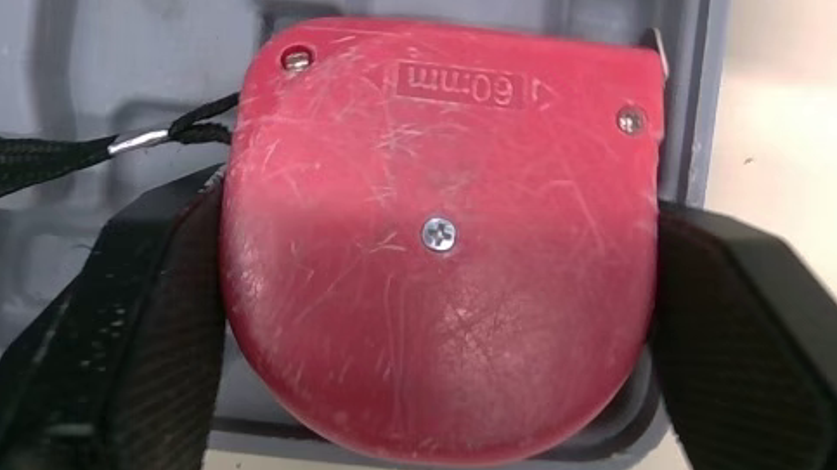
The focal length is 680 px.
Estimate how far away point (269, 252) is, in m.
0.085
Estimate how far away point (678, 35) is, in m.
0.102
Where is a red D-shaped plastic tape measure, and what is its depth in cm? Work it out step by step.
Pixel: (439, 226)
Opposite edges: (222, 227), (654, 261)
Apparent size = sqrt((654 - 222)**2 + (261 - 227)**2) = 433 px
Real size ~ 5.6 cm
Distance = focal length * real size / apparent size = 680 * 5.6 / 433 = 8.8 cm
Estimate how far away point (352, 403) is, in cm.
8.2
